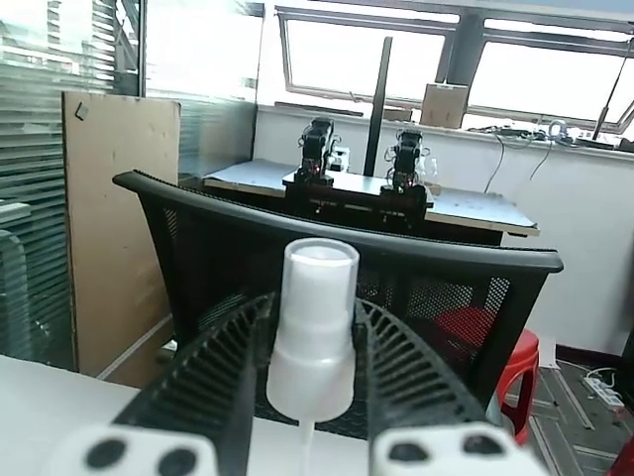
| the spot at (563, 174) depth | 1.9 metres. |
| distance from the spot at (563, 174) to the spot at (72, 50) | 1.8 metres. |
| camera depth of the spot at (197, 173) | 1.7 metres. |
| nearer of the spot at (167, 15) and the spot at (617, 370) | The spot at (167, 15). |
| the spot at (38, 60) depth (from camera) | 0.9 metres. |
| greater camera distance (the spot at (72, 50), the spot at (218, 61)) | The spot at (218, 61). |
